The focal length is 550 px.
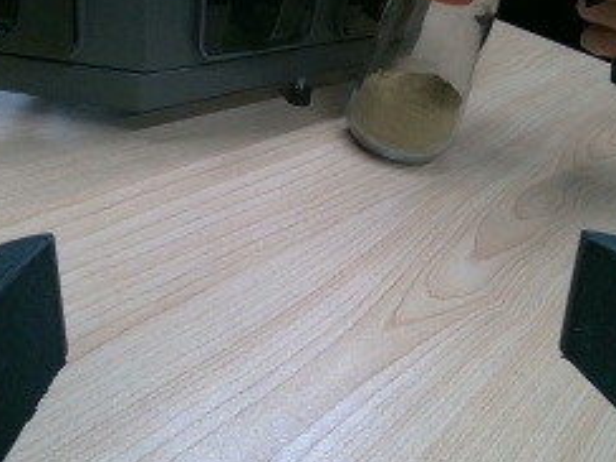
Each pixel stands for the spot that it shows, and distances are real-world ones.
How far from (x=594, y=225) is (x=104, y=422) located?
0.933ft

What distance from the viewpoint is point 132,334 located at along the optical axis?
194mm

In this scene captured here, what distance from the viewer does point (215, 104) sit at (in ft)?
1.145

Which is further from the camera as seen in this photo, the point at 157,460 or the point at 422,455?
the point at 422,455

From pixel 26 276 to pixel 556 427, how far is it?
19.3cm

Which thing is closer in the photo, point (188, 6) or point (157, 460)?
point (157, 460)

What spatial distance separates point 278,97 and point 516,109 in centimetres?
19.8

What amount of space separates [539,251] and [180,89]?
8.12 inches

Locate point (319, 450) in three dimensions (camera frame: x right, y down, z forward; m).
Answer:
(0.003, 0.070, 0.176)

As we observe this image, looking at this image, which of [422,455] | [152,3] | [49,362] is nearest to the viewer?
[49,362]

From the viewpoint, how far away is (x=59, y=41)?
9.88 inches

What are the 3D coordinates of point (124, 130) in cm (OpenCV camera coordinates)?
(-10.4, -5.7, 30.2)

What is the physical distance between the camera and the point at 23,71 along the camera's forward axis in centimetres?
26.6

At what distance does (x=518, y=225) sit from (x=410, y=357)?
0.130 m

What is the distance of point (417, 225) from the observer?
28.9 cm

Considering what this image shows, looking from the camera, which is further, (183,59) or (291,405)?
(183,59)

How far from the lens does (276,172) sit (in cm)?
30.1

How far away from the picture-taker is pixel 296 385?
0.635 feet

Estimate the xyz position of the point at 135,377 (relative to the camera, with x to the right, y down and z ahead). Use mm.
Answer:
(-58, 49, 180)

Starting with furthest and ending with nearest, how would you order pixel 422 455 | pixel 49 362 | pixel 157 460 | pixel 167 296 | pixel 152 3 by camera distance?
pixel 152 3 → pixel 167 296 → pixel 422 455 → pixel 157 460 → pixel 49 362

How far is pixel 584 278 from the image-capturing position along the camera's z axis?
0.313 ft

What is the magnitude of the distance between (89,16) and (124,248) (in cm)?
11.5

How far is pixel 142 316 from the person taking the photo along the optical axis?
0.201 m
